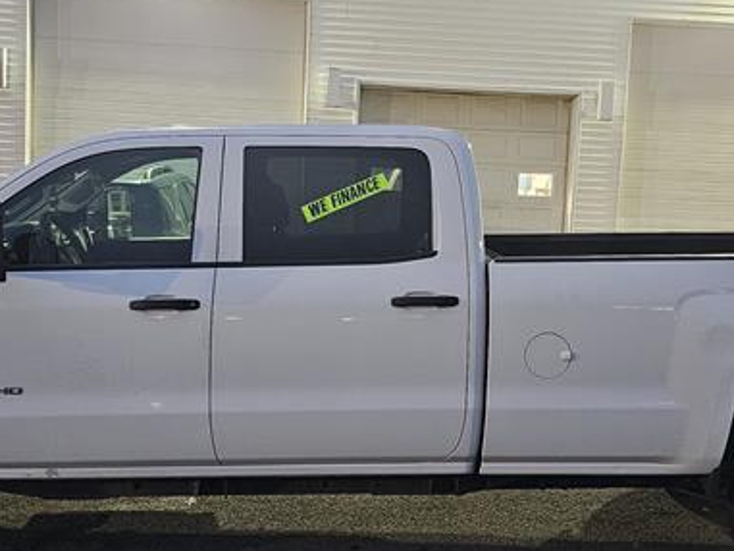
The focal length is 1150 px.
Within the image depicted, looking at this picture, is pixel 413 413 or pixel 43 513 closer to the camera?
pixel 413 413

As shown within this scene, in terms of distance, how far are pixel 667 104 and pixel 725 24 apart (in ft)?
3.50

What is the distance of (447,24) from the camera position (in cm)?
1255

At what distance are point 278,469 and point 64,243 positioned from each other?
4.17 ft

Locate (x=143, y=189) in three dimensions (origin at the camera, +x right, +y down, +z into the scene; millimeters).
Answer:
(-934, -357, 4835)

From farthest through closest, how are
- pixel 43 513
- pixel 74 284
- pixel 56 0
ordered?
pixel 56 0, pixel 43 513, pixel 74 284

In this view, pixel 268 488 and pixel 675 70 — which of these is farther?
pixel 675 70

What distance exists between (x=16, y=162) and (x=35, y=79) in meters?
0.95

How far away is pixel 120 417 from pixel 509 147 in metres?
9.00

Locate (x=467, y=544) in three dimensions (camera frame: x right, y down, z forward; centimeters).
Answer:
(49, 131, 553)

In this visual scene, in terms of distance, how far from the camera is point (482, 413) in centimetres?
466

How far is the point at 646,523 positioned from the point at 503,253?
1.59m

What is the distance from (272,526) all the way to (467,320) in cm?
178

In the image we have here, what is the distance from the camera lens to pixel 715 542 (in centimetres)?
564

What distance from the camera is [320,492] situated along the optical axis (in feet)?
15.5

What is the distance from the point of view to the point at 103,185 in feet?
15.8

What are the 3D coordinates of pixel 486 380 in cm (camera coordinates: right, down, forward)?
(49, 43, 465)

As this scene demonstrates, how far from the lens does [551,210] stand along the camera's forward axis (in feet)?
42.7

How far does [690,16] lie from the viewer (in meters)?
12.8

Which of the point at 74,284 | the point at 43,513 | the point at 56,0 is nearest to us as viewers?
the point at 74,284

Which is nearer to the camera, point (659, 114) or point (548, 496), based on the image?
point (548, 496)

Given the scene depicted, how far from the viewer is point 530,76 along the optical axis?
12.7 metres

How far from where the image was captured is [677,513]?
611 cm
